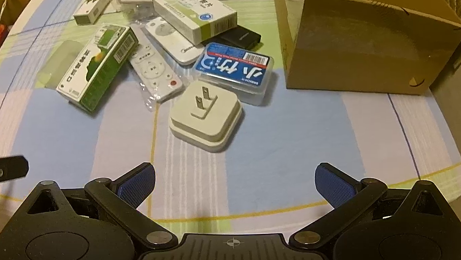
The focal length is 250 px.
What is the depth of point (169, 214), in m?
0.20
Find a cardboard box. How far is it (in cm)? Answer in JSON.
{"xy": [199, 16], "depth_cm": 29.9}
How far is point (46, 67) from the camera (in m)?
0.31
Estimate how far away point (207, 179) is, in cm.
22.4
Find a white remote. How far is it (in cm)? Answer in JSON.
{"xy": [150, 66], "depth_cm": 28.7}
